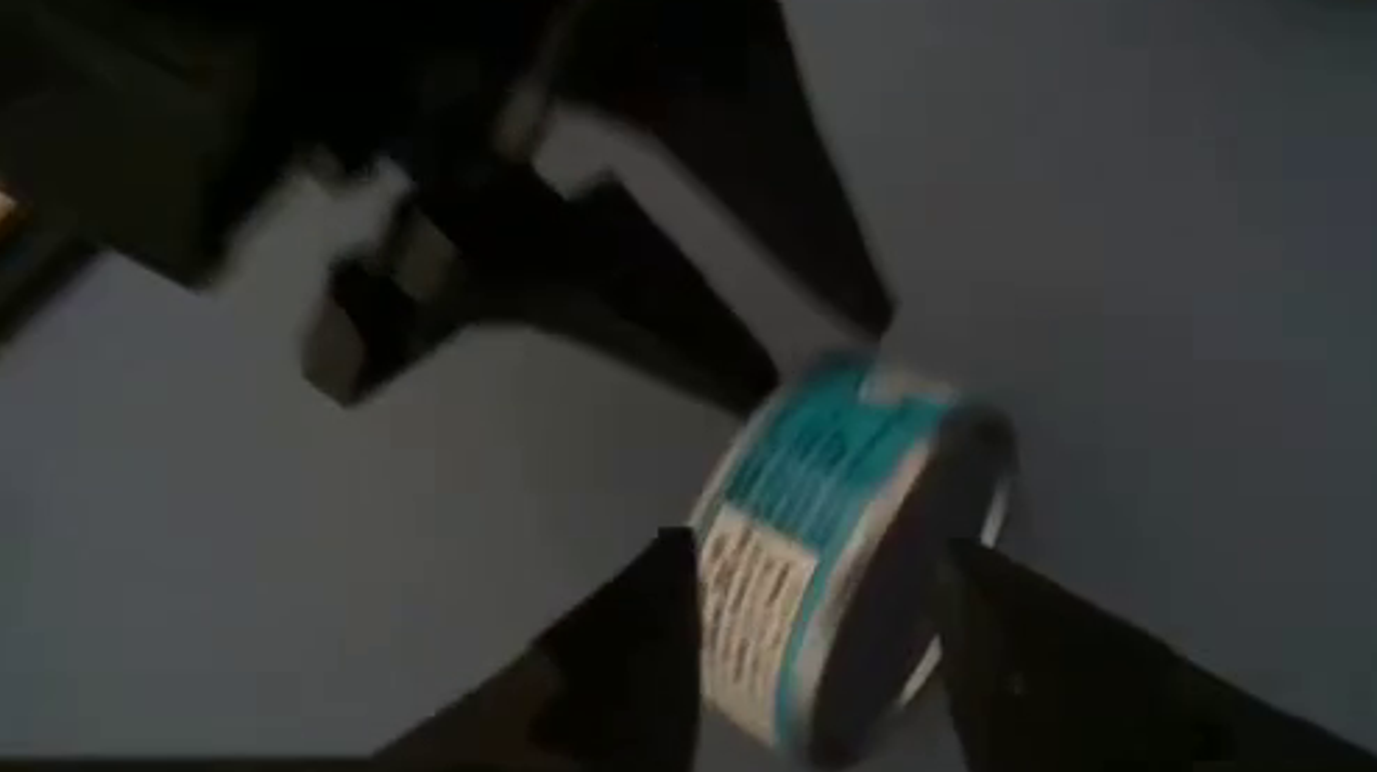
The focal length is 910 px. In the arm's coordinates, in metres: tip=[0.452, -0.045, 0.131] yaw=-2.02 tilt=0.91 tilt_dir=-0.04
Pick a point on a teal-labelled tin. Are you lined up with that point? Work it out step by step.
Teal-labelled tin: pixel (848, 583)
Where the gripper would land if lowered straight down: (1044, 718)
Offset right in the picture ~ -0.012 m
Offset up in the picture ~ 0.011 m
Picture right, in the arm's axes = (cos(yaw), sin(yaw)) = (cos(-2.02), sin(-2.02)) = (-0.434, -0.901)
Picture up, in the arm's axes = (-sin(yaw), cos(yaw)) = (0.901, -0.434)
Move = offset right * picture right + offset up * picture up = -0.012 * (-0.434, -0.901) + 0.011 * (0.901, -0.434) = (0.015, 0.006) m
Goal = tip + move = (0.452, -0.045) + (0.015, 0.006) = (0.467, -0.039) m
Distance to move = sqrt(0.015**2 + 0.006**2) = 0.016 m
Lined up (within 0.02 m)? 0.016 < 0.02, so yes
